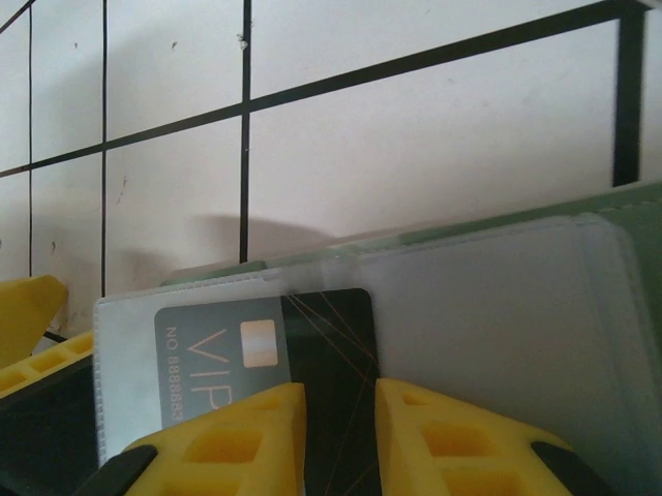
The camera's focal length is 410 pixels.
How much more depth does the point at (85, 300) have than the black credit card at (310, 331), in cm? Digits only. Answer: 10.8
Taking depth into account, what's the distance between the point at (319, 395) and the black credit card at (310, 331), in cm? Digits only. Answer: 1.6
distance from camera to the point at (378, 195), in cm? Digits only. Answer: 10.1
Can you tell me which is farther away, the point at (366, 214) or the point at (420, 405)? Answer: point at (366, 214)
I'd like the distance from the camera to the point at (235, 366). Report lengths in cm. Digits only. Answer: 10.5
